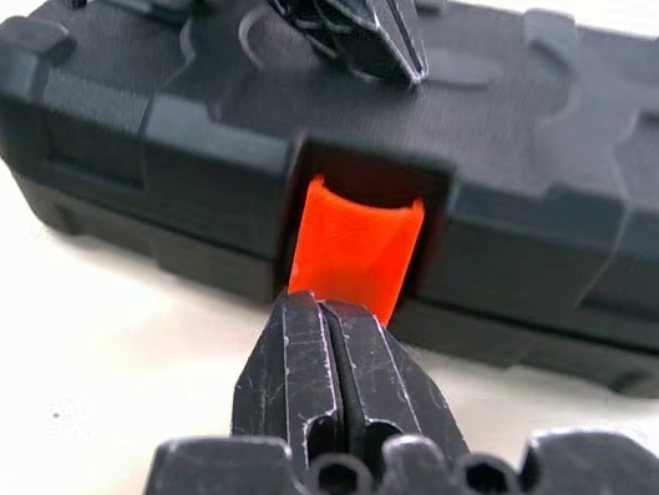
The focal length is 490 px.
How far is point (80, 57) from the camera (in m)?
0.133
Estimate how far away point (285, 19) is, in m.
0.139
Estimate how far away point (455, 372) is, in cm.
14.7
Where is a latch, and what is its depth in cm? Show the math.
Position in the image: (359, 246)
Opposite edges: (297, 238), (409, 264)
Span in the image = sqrt((409 - 297)**2 + (264 - 238)**2) = 115 px
Actual span ~ 2.8 cm
Distance from the camera = focal length * actual span / span in the image = 490 * 2.8 / 115 = 11.9 cm
